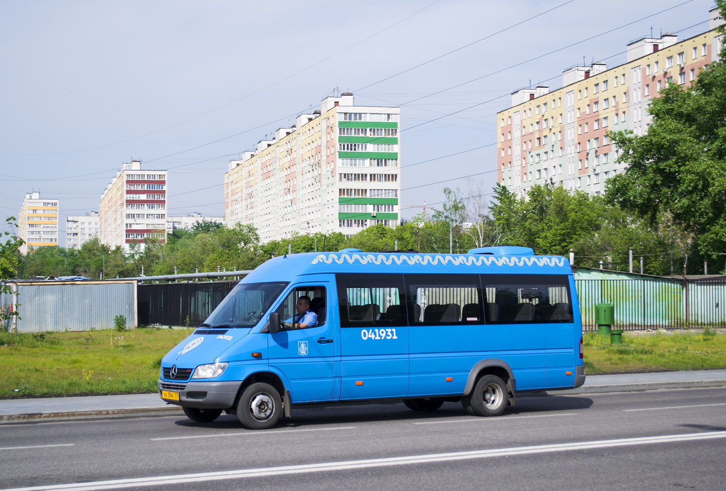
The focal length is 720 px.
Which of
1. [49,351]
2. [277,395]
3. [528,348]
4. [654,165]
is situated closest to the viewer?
[277,395]

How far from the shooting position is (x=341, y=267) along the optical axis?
11.1 meters

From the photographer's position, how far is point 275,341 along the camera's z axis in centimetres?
1035

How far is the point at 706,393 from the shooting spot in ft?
49.9

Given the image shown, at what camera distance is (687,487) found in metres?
6.73

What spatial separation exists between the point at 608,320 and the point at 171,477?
19.2 meters

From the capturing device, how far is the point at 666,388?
16.2 meters

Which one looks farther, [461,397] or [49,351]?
[49,351]

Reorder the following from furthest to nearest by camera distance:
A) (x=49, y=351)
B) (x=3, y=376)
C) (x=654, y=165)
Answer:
1. (x=654, y=165)
2. (x=49, y=351)
3. (x=3, y=376)

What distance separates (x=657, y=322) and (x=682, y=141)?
1042cm

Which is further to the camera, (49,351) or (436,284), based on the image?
(49,351)

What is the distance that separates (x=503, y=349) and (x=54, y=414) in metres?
7.43

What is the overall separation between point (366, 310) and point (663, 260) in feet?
214

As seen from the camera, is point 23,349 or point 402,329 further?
point 23,349

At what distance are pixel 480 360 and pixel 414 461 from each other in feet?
13.7

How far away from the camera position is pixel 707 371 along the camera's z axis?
1883cm

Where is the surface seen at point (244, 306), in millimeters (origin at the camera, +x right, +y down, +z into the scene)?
(-1768, 919, 10797)

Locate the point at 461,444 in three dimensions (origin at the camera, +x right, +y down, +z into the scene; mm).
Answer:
(1226, 2486, 9031)

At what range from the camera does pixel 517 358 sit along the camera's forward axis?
12.2 meters

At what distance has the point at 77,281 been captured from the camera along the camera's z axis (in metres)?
36.6

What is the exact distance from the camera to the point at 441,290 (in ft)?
38.8

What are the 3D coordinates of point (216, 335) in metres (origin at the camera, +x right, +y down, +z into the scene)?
(-2.11, 1.29, 10.35)

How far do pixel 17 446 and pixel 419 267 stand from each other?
6293 millimetres
